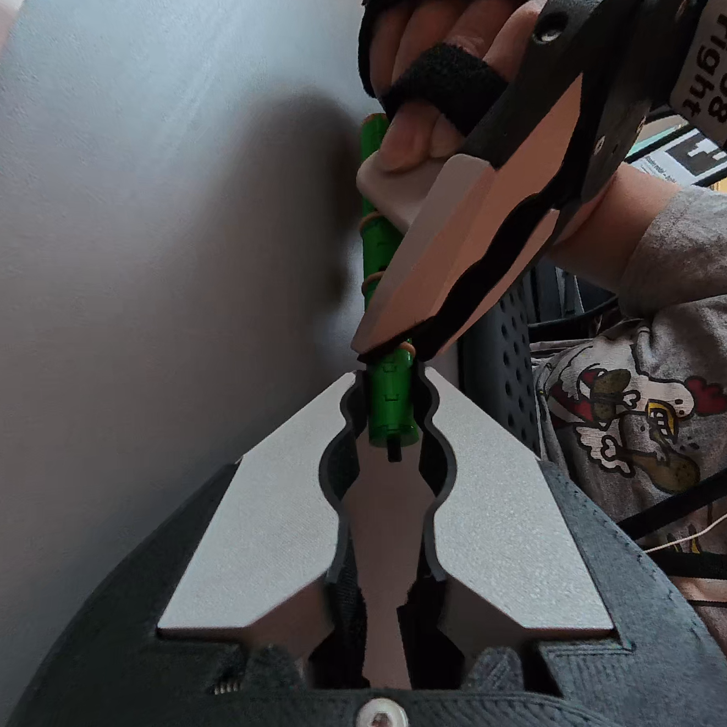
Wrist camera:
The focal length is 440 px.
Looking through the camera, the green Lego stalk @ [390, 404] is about 5.4 inches away.
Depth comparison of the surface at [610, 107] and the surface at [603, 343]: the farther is the surface at [603, 343].
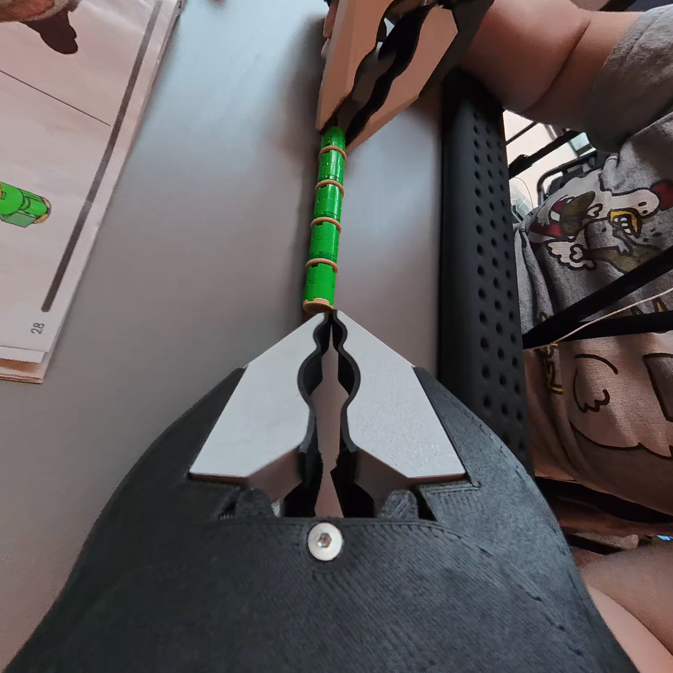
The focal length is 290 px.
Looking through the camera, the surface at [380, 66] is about 8.3 inches away.
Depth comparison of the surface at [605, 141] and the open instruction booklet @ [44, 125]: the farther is the surface at [605, 141].
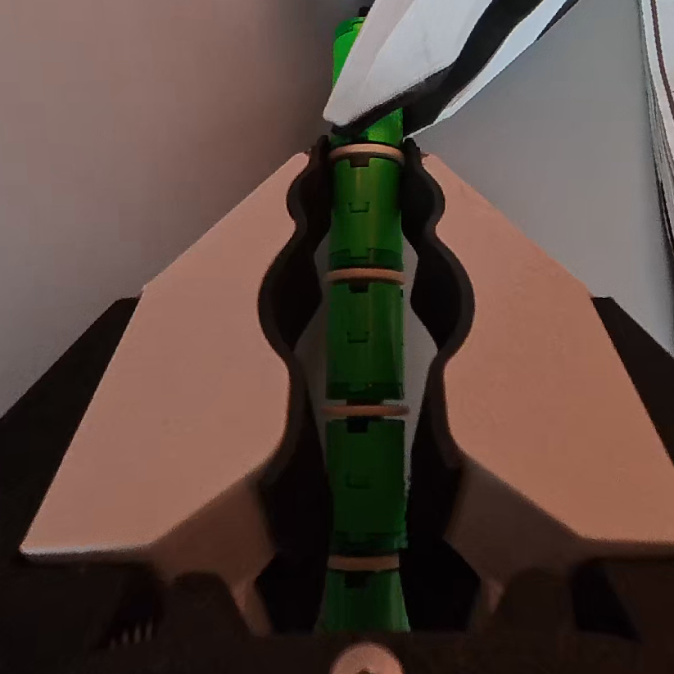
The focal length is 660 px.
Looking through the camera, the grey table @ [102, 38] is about 5.8 inches away.
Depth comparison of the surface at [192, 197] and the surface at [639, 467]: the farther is the surface at [192, 197].
